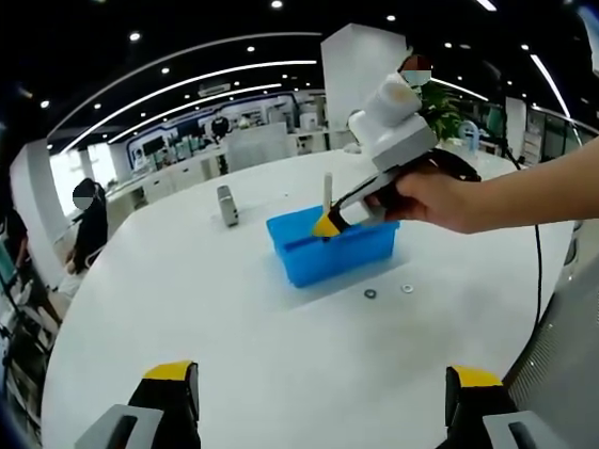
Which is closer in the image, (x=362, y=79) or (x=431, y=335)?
(x=431, y=335)

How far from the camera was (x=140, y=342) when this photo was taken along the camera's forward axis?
22.6 cm

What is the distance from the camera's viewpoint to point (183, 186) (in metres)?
2.315

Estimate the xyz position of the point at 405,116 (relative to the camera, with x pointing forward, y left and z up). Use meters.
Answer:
(0.165, -0.087, 0.098)

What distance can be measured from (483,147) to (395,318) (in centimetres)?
283.8

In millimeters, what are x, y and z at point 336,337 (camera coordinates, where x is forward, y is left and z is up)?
(207, -37, -115)

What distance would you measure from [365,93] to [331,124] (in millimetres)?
861

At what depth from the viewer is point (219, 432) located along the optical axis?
12.6cm

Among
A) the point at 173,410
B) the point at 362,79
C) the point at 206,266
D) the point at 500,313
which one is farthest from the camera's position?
the point at 362,79

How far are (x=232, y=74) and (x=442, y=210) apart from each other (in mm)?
5623

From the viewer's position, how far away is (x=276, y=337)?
220 mm

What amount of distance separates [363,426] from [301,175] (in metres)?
0.741

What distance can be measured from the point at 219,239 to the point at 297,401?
358 millimetres

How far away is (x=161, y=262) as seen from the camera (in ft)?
1.339

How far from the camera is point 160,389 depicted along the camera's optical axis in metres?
0.059

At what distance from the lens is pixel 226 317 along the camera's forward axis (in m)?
0.256

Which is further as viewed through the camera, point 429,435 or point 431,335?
point 431,335

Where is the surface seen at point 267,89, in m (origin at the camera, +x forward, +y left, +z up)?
(4.548, 0.816, 3.179)

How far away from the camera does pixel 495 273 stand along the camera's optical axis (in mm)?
232

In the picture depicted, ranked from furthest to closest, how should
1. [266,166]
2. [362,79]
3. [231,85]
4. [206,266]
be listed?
[231,85] → [362,79] → [266,166] → [206,266]

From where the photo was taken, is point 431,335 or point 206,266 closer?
point 431,335

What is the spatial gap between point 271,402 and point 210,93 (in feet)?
18.654

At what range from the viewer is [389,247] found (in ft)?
0.999
